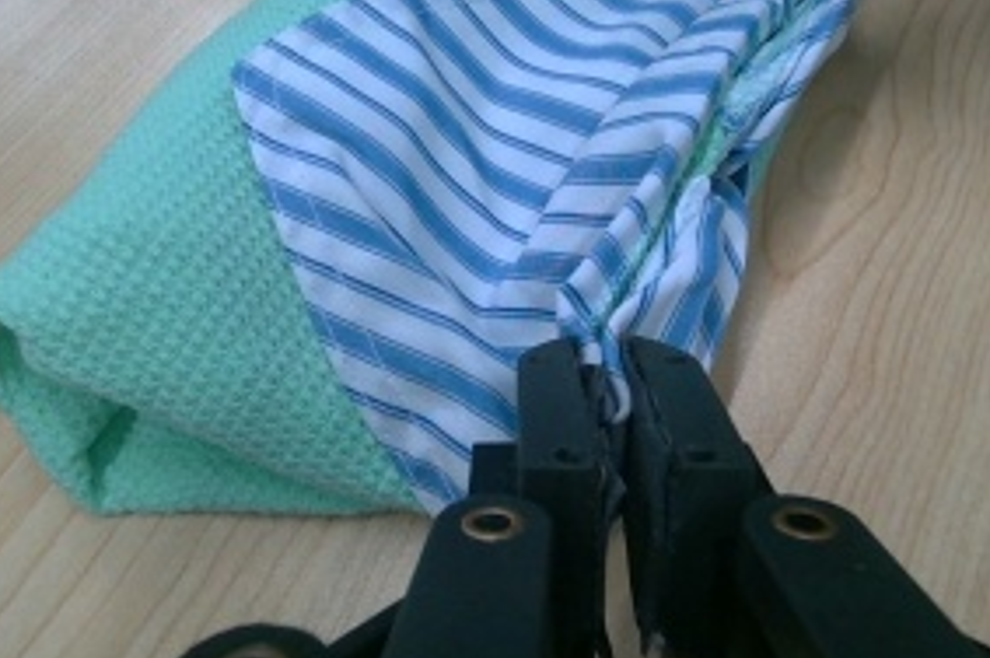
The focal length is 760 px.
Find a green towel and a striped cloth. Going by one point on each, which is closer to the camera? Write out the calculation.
Green towel: pixel (138, 344), depth ≈ 11.6 cm
Striped cloth: pixel (512, 117), depth ≈ 13.9 cm
Depths: 11.6 < 13.9
Closer: green towel
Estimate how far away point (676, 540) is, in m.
0.076
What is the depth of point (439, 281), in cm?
11.4
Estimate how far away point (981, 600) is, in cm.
11.0
